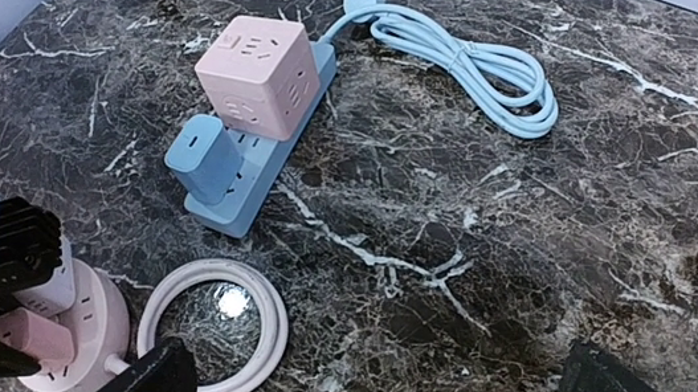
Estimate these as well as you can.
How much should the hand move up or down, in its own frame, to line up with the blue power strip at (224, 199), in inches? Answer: It's 2.8in down in the gripper's frame.
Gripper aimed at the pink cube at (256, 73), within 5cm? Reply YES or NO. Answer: NO
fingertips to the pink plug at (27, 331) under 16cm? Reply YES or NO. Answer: NO
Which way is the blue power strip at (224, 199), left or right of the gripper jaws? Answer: Left for the blue power strip at (224, 199).
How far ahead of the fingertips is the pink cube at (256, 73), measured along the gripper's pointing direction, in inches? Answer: It's 7.9in.
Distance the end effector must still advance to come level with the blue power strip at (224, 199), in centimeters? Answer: 18.0cm.
